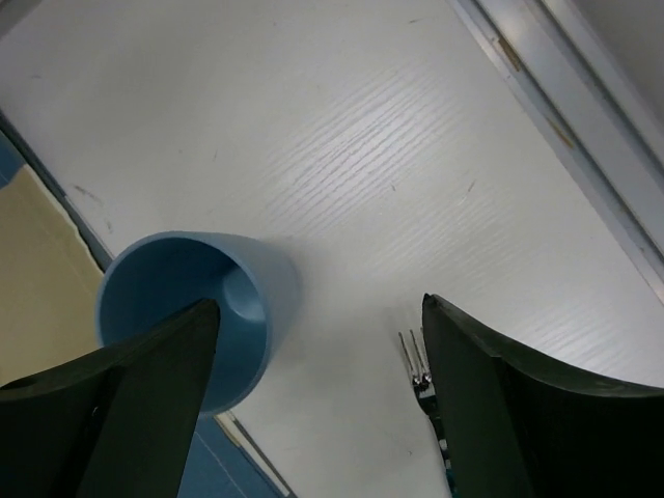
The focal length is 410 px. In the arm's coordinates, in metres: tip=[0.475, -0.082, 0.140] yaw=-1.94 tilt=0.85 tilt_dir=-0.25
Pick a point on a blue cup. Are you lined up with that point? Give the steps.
Blue cup: pixel (169, 270)
Spot straight below the gripper: (351, 276)
Gap right in the image: about -0.085 m
Gap up in the image: about 0.010 m
Image right, in the arm's axes = (cos(yaw), sin(yaw)) = (cos(-1.94), sin(-1.94)) = (-0.361, -0.933)
Image up, in the arm's axes = (-sin(yaw), cos(yaw)) = (0.933, -0.361)
Move = gap right * image right + gap up * image up = -0.085 * (-0.361, -0.933) + 0.010 * (0.933, -0.361) = (0.040, 0.076) m
New position = tip + move = (0.475, -0.082) + (0.040, 0.076) = (0.515, -0.006) m
Length of the move = sqrt(0.040^2 + 0.076^2) = 0.086 m
Lined up (within 0.02 m)? 0.086 >= 0.02, so no
